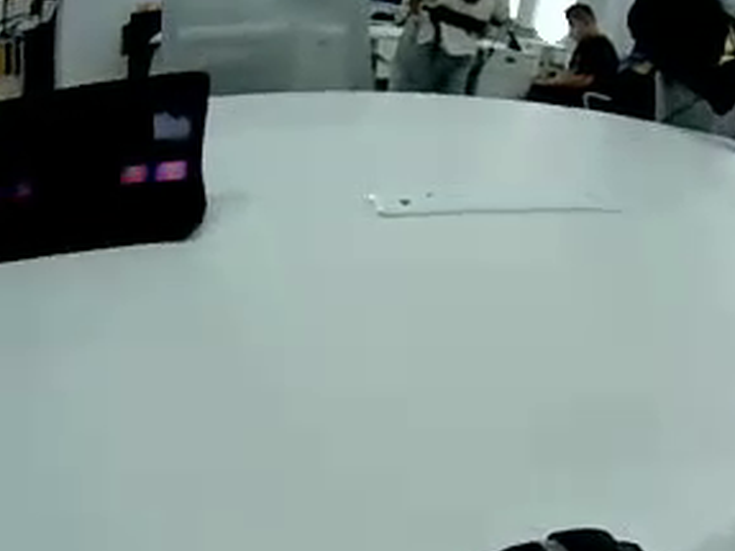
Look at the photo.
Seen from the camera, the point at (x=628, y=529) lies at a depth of 20.4 centimeters.
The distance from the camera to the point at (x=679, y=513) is 20.8 centimeters.
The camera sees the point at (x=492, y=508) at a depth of 21.8 centimeters.
